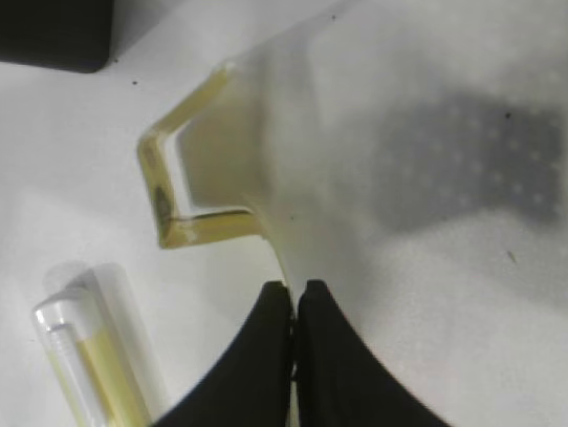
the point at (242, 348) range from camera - 3.5 in
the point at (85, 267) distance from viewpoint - 5.7 in
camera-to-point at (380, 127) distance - 5.1 in
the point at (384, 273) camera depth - 5.4 in
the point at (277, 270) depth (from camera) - 5.5 in
